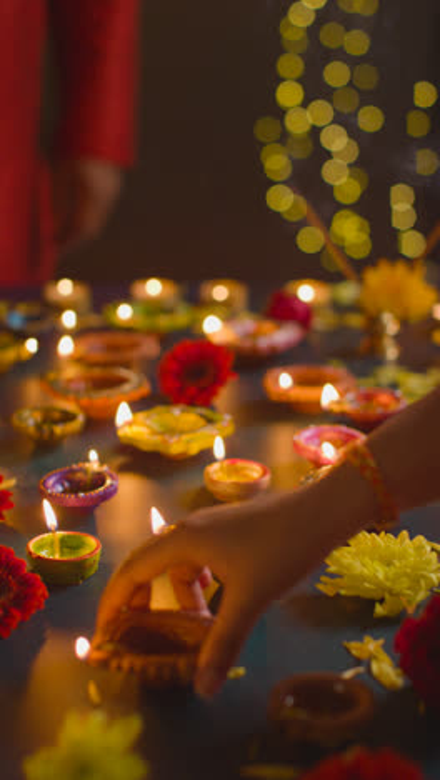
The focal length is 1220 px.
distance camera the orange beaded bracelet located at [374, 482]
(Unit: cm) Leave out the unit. 65.5
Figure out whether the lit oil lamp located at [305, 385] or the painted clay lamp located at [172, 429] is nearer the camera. painted clay lamp
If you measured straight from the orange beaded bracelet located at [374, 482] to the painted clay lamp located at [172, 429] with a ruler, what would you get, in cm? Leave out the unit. 32.7
